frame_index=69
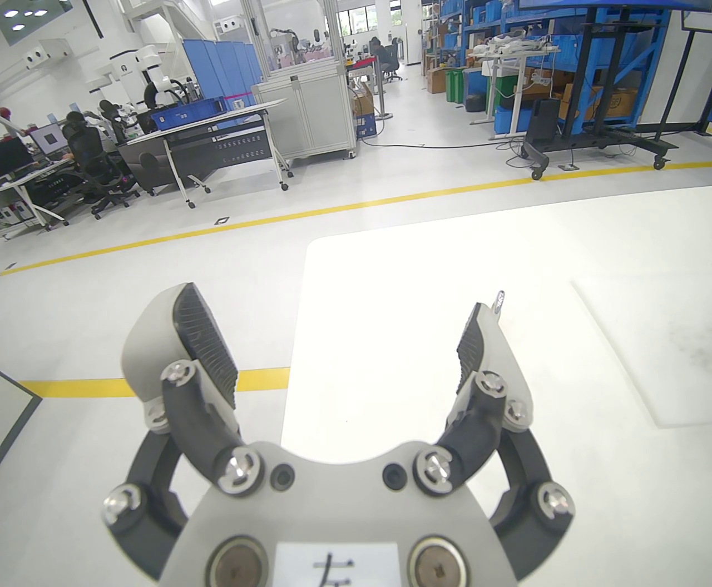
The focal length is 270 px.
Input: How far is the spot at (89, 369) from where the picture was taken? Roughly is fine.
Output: 134 centimeters or so.
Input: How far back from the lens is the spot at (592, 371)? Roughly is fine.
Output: I'd say 26 centimeters.
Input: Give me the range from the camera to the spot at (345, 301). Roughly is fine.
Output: Roughly 39 centimeters from the viewpoint.
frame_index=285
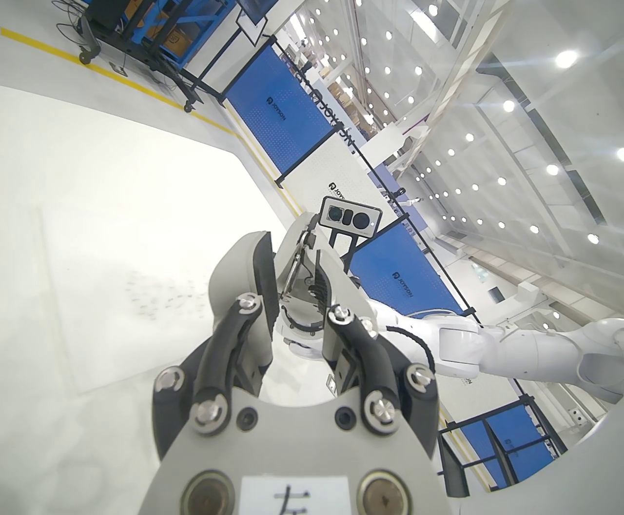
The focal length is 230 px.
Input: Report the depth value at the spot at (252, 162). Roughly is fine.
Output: The camera is 297 centimeters from the spot at (252, 162).
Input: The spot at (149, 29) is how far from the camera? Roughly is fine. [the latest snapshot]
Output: Somewhere near 195 centimeters.
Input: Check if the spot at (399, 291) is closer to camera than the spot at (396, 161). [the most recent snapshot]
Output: yes
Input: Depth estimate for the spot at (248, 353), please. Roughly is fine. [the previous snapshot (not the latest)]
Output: 124 centimeters or so.
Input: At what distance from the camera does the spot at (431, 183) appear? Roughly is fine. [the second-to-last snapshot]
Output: 210 centimeters.
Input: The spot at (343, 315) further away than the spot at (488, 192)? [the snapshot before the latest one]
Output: no
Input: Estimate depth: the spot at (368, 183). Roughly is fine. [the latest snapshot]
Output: 289 centimeters or so.
